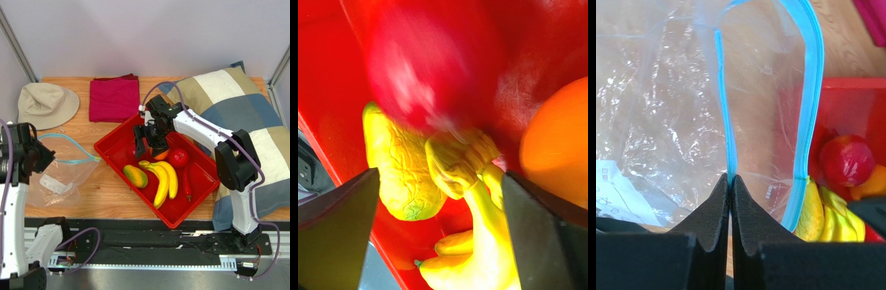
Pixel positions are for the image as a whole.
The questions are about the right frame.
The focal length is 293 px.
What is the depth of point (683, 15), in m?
0.321
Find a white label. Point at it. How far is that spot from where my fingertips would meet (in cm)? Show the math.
Where the fingertips would meet: pixel (731, 182), depth ≈ 14.9 cm
White label: pixel (610, 193), depth ≈ 34.2 cm
Ahead = object depth - fingertip depth = 34.2 - 14.9 = 19.3 cm
Right of the fingertips ≈ -14.3 cm
Down from the fingertips ≈ 3.8 cm
Distance = sqrt(ahead^2 + right^2 + down^2) = sqrt(19.3^2 + (-14.3)^2 + 3.8^2) = 24.3 cm
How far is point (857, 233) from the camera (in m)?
0.456
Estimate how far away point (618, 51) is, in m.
0.310
